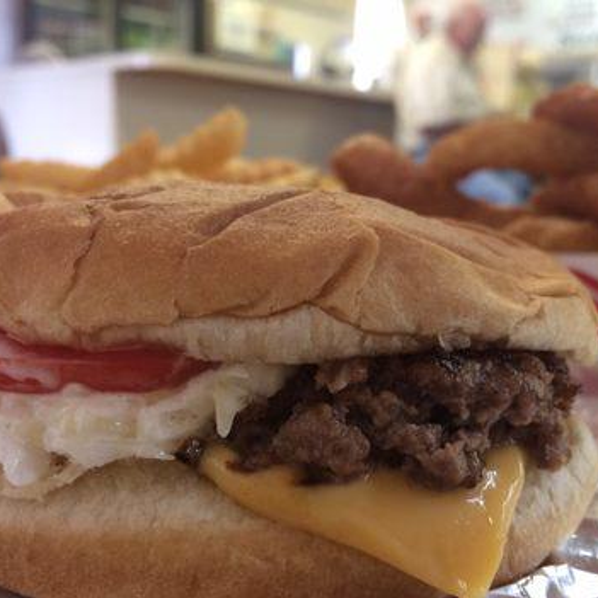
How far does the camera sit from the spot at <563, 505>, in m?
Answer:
0.256
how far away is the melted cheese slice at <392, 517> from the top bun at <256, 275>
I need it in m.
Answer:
0.045
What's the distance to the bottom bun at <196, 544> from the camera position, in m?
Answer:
0.232
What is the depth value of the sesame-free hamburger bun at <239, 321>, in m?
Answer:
0.224
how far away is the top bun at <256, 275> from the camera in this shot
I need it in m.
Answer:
0.223
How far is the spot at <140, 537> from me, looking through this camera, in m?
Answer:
0.232
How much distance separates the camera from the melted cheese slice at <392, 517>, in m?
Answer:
0.229
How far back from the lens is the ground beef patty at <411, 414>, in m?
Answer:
0.235
